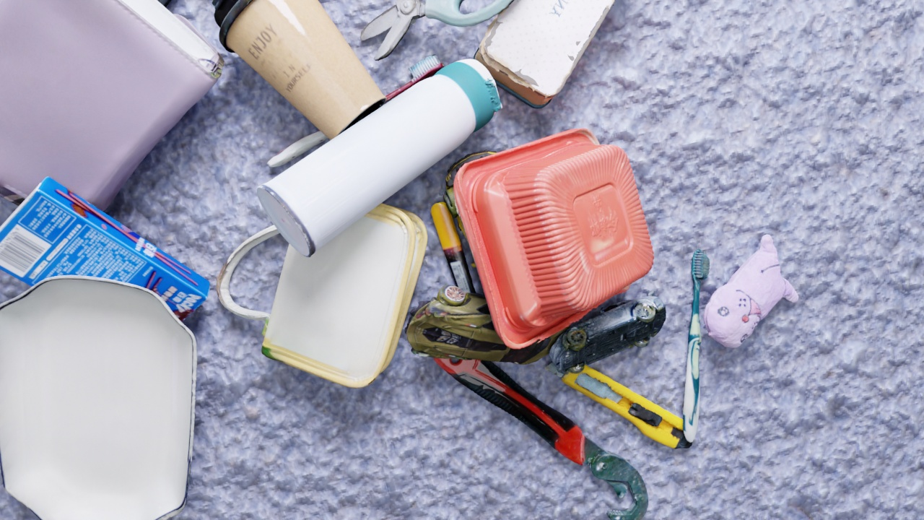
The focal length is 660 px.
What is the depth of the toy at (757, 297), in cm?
64.3
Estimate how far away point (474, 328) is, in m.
0.587
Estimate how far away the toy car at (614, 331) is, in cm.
63.0
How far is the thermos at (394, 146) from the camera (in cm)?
55.8
